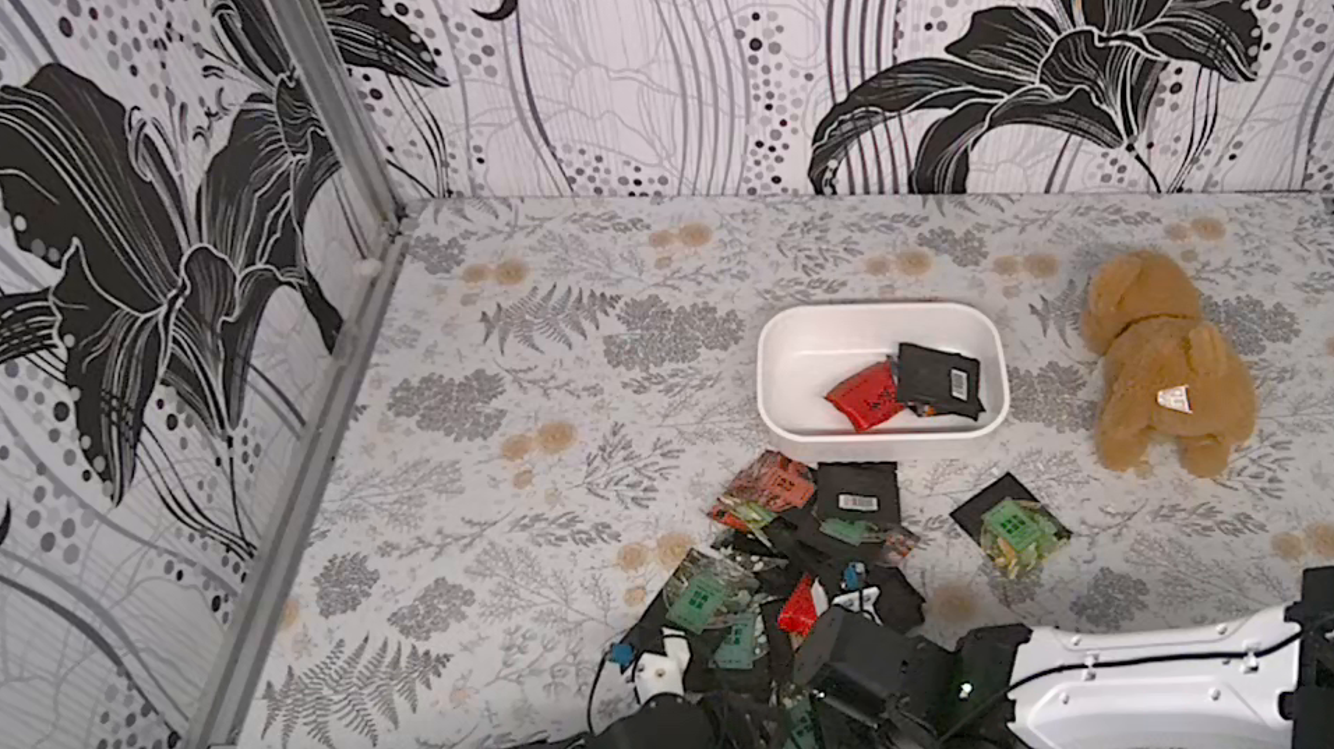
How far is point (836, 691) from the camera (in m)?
0.663
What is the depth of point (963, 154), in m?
1.230
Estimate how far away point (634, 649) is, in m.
0.787
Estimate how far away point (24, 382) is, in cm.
71.0
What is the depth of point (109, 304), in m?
0.793
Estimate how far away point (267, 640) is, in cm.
91.8
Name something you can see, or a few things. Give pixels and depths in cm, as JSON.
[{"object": "green tea bag", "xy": [710, 593], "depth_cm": 91.7}, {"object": "red black tea bag", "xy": [770, 486], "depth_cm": 96.8}, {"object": "black barcode tea bag", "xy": [857, 502], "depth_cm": 95.1}, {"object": "white storage box", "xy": [801, 350], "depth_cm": 107.3}, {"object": "brown teddy bear", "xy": [1164, 373], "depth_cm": 91.7}]
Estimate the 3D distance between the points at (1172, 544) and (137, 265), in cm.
92.5
